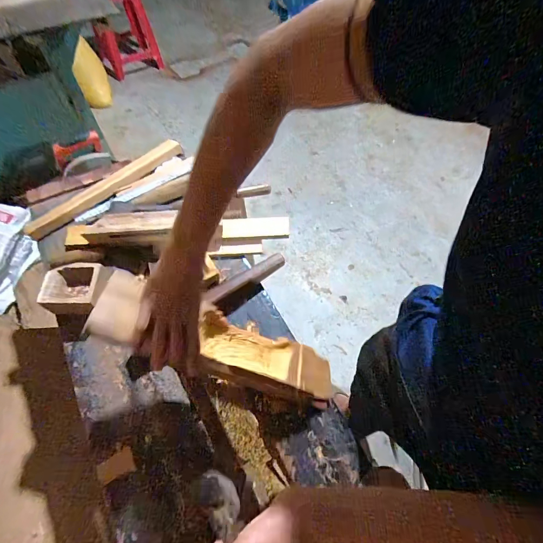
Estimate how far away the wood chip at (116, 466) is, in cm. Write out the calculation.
Opposite edges: (97, 475), (133, 456)
Actual size: about 6.4 cm
Size in the image = sqrt((133 - 97)^2 + (475 - 456)^2) = 41 px
Focal length: about 310 px
Depth = focal length * actual size / size in the image = 310 * 6.4 / 41 = 48.4 cm
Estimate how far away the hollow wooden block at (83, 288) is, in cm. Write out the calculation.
Opposite edges: (36, 302), (115, 268)
Actual size: about 16.7 cm
Size in the image = sqrt((115 - 36)^2 + (302 - 268)^2) = 86 px
Depth = focal length * actual size / size in the image = 310 * 16.7 / 86 = 60.2 cm
